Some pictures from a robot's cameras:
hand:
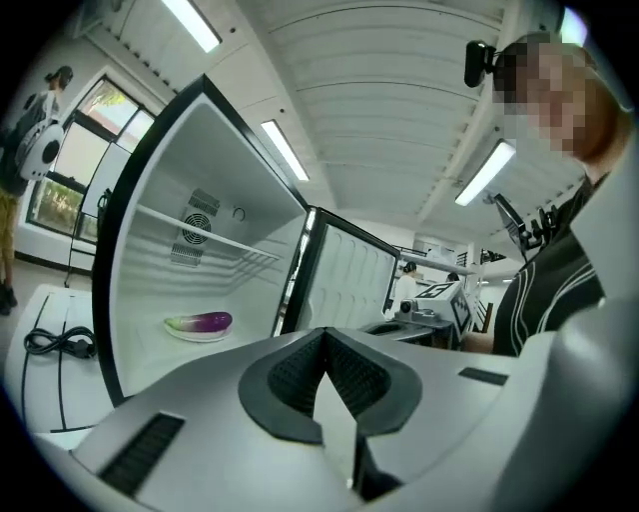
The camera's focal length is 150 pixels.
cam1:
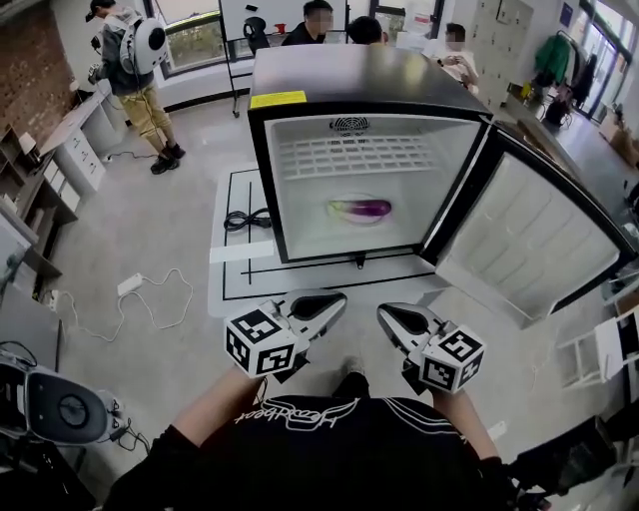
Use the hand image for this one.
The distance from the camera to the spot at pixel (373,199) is 3.18 m.
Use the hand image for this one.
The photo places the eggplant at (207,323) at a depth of 0.32 m.
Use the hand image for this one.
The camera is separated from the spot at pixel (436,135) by 1.29 m.
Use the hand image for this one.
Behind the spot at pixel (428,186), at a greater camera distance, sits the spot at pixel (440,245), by 1.22 m.
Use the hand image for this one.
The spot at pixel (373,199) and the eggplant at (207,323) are 3.52 m apart.
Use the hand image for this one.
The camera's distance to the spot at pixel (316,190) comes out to 3.33 m.
